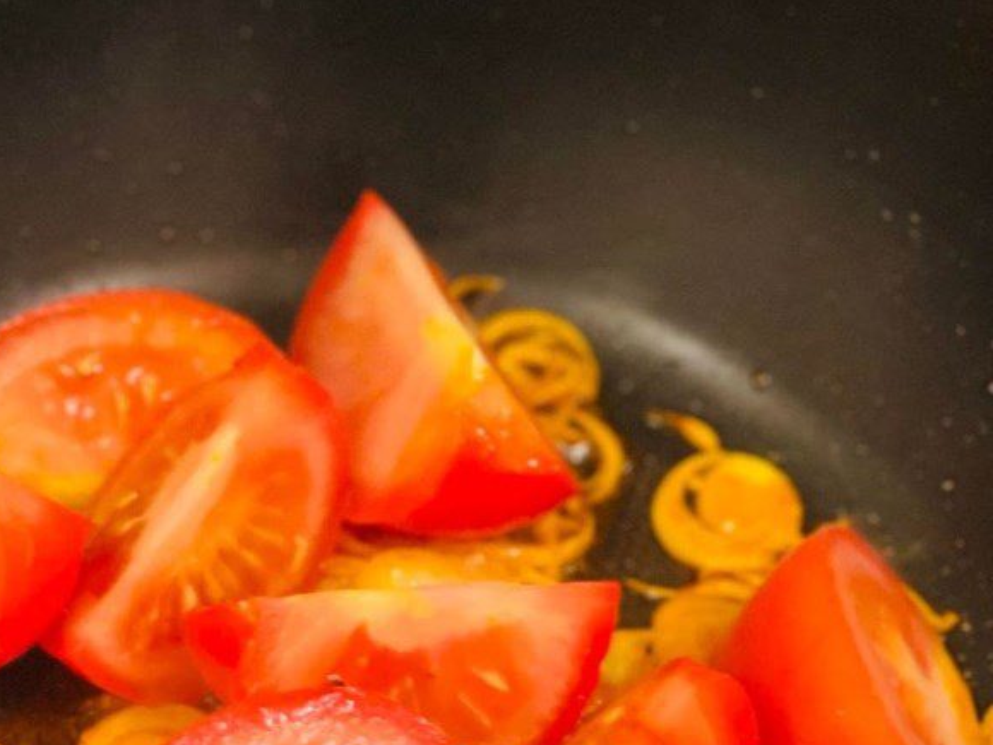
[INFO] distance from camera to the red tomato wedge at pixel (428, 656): 0.39 metres
